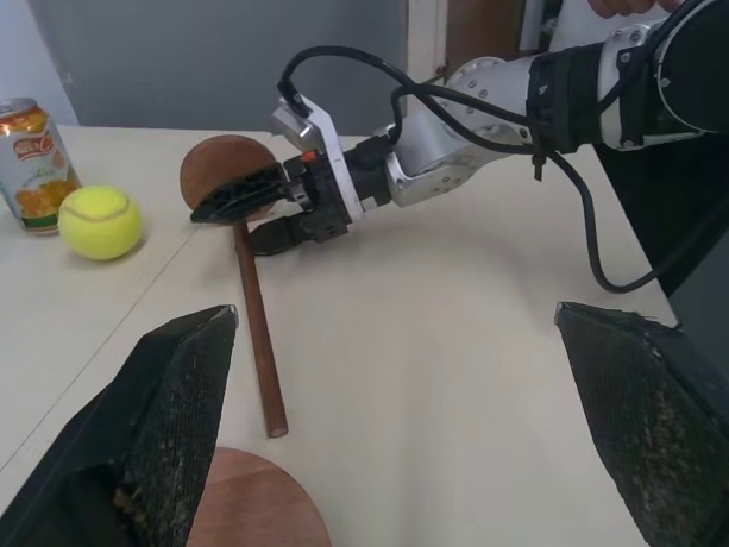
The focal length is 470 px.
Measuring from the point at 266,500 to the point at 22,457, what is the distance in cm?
15.3

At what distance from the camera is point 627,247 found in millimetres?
391

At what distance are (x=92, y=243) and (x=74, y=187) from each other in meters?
0.089

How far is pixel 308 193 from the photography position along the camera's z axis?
0.333 meters

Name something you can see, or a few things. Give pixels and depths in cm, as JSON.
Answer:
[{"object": "wooden pole", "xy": [259, 337], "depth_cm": 31.1}]

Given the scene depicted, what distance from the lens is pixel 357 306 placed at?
1.136ft

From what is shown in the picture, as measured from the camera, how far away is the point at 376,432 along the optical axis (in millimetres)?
263

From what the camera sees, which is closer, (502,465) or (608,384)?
(608,384)

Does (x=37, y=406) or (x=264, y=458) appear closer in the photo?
(x=264, y=458)

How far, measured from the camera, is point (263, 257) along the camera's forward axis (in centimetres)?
39.8

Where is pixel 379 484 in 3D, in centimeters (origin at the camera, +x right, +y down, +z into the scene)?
(0.8, 10.8, 23.9)

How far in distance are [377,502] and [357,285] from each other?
0.169 m

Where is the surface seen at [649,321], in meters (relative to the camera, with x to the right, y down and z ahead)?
(0.048, 0.008, 0.079)

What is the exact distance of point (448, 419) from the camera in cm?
26.8

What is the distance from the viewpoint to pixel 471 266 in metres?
0.375

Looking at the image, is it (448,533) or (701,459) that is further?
(448,533)

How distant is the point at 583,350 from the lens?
93mm
